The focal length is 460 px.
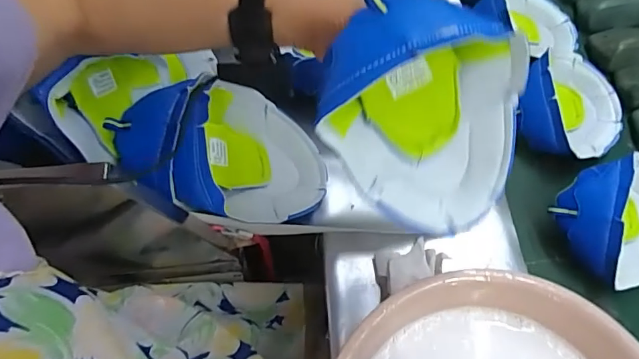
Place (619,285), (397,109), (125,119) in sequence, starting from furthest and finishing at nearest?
(619,285), (125,119), (397,109)

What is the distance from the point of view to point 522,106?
0.662 m

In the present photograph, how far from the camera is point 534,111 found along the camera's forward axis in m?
0.652

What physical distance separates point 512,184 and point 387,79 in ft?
1.435

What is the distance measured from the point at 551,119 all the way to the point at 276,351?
0.491 m

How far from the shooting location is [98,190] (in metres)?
0.499

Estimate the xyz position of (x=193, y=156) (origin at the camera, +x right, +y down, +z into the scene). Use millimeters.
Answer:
(-129, -24, 482)

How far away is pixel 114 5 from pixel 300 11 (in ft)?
0.476

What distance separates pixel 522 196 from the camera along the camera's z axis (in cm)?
68.9

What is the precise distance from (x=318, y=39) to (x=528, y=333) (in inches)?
13.82

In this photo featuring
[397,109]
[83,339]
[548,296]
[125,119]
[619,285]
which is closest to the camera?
[83,339]

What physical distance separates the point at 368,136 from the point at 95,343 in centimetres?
23.4

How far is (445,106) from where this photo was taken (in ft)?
1.222

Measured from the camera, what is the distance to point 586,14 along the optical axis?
32.82 inches

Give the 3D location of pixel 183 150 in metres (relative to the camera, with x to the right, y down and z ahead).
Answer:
(-0.139, -0.030, 0.480)

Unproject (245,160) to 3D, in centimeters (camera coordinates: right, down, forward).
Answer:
(-8.8, -2.3, 56.0)

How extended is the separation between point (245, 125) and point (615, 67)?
0.662 metres

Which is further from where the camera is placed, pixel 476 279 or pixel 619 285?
pixel 619 285

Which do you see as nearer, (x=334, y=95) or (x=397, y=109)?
(x=334, y=95)

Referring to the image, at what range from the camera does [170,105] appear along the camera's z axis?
0.508 meters

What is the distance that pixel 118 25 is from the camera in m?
0.372

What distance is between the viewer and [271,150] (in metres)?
0.595

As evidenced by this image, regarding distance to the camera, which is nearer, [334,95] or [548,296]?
[334,95]
